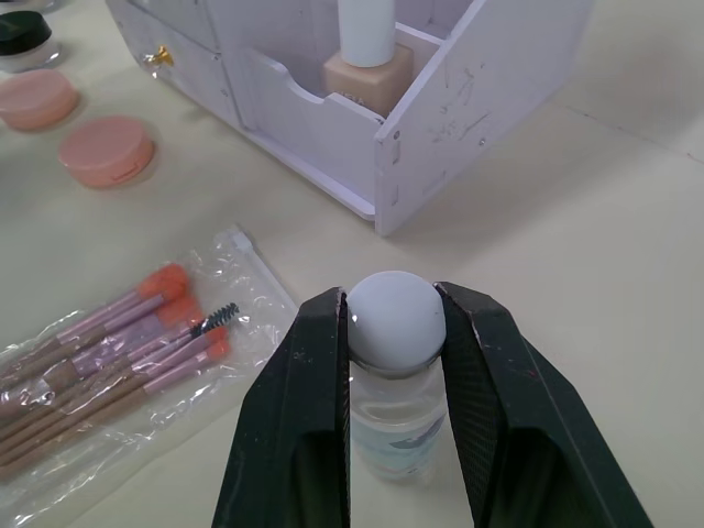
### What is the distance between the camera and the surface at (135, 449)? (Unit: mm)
Around 180mm.

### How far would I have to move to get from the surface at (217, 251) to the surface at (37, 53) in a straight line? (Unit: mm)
Around 283mm.

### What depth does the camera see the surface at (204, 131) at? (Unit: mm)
Around 299mm.

